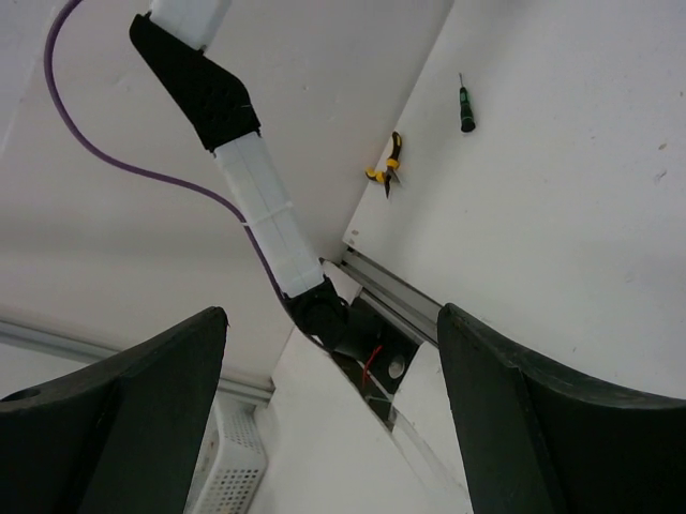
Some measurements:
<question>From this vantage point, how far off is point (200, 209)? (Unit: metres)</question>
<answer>about 0.751 metres</answer>
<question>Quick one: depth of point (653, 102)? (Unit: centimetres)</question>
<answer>about 35.7 centimetres</answer>
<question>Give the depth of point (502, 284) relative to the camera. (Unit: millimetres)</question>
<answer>about 431 millimetres</answer>
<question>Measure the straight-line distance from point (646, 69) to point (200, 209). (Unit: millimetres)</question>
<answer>about 651 millimetres</answer>
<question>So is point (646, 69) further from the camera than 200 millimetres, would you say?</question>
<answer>yep</answer>
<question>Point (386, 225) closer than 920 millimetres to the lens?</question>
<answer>yep</answer>
